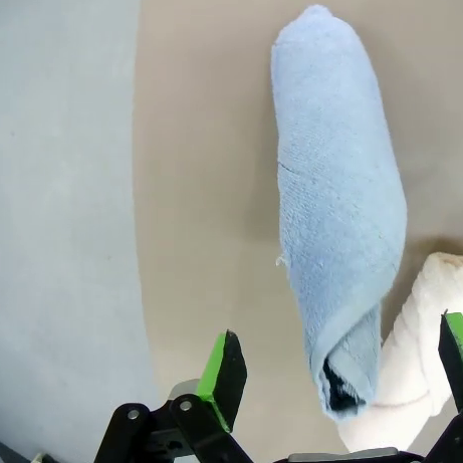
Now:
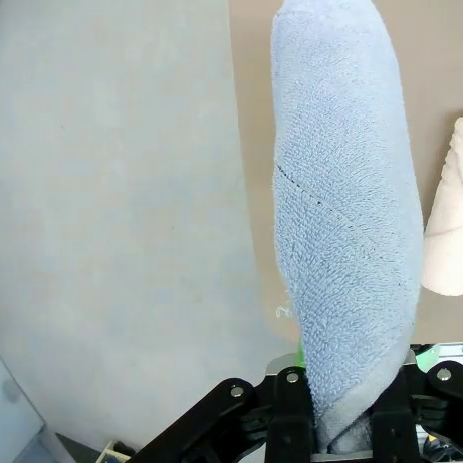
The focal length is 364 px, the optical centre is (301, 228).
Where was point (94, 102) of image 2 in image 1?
[46, 109]
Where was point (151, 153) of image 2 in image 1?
[95, 174]
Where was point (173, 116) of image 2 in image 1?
[122, 137]
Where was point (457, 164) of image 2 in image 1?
[417, 328]
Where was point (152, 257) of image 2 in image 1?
[87, 283]
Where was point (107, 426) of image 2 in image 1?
[38, 438]
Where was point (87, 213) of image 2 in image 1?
[28, 225]
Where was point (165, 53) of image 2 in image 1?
[123, 67]
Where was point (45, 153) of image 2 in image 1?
out of view
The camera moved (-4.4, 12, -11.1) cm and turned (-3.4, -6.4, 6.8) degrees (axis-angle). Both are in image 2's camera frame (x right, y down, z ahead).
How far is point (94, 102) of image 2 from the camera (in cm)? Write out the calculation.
Same point in image 1: (46, 109)
Lens distortion: too large to triangulate
Depth by eye ≈ 138.7 cm
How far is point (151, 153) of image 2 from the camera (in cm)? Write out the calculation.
Same point in image 1: (95, 174)
Lens distortion: too large to triangulate
Depth by eye ≈ 143.7 cm
